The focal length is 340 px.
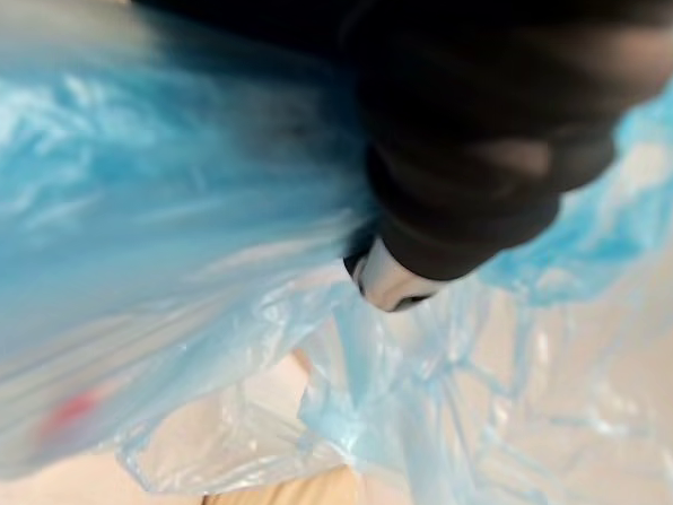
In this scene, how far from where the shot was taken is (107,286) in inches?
3.90

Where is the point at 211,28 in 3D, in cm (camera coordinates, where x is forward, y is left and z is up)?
(6.3, 2.2, 4.0)

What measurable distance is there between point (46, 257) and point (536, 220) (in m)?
0.114

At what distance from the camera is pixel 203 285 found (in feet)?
0.367

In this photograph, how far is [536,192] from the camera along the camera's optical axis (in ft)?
0.190

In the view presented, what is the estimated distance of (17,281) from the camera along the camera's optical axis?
0.283ft

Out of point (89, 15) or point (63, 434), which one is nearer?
point (89, 15)

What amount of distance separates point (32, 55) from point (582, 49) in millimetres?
89

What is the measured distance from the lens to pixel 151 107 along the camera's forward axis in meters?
0.070

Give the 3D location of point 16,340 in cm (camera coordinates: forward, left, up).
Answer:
(10.2, 9.6, -2.7)

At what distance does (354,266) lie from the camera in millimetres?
110

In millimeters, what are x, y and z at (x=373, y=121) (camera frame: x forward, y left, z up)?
(65, -7, 25)

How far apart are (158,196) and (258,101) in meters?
0.032

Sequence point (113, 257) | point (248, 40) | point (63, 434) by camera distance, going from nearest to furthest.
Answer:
1. point (248, 40)
2. point (113, 257)
3. point (63, 434)

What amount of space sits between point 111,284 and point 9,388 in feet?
0.227

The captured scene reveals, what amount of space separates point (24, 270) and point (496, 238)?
0.112 m

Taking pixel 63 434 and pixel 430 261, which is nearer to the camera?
pixel 430 261

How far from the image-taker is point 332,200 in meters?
0.091

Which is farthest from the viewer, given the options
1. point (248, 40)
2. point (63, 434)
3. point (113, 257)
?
point (63, 434)

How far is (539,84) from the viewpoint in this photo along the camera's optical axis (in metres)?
0.047

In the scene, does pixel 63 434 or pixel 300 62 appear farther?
pixel 63 434

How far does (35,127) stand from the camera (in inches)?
2.69
